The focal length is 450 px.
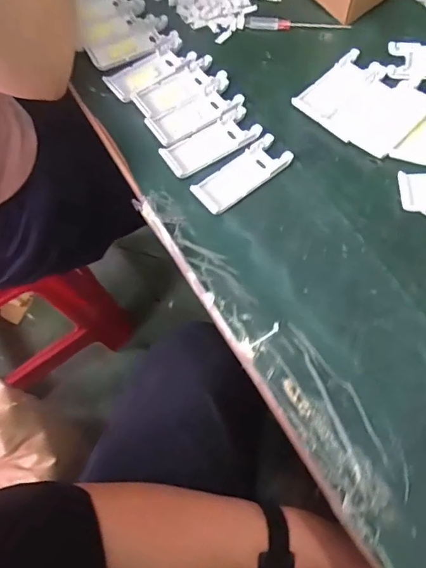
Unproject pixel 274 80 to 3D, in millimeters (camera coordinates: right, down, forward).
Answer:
(69, -230, 508)

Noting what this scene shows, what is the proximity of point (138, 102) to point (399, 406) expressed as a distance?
1.315 ft

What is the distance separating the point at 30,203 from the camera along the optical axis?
1.969 feet

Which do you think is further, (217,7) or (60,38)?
(217,7)

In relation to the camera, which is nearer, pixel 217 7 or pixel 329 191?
pixel 329 191

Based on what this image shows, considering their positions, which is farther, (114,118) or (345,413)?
(114,118)

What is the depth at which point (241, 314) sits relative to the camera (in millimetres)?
407

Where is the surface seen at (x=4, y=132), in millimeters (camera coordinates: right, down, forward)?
(-265, -193, 571)

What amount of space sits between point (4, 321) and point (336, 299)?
0.927m

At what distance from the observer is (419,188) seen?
0.446 metres

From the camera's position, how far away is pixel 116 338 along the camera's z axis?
1.054 m

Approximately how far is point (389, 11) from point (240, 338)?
43.4 centimetres

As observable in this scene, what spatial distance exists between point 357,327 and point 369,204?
0.129 m

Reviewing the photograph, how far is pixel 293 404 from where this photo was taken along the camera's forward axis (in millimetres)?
378

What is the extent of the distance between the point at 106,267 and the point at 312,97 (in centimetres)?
63.5

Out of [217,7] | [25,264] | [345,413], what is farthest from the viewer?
[25,264]

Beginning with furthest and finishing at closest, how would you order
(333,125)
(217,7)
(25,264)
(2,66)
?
(25,264), (217,7), (333,125), (2,66)

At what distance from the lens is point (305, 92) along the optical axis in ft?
1.633

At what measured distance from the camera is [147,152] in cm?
46.6

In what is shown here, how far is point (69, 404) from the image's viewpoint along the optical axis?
1.022 metres

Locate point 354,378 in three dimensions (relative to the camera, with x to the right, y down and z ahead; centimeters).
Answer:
(12.0, 8.1, 38.3)

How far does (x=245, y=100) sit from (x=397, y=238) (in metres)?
0.221

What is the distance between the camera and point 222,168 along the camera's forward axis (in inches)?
18.28
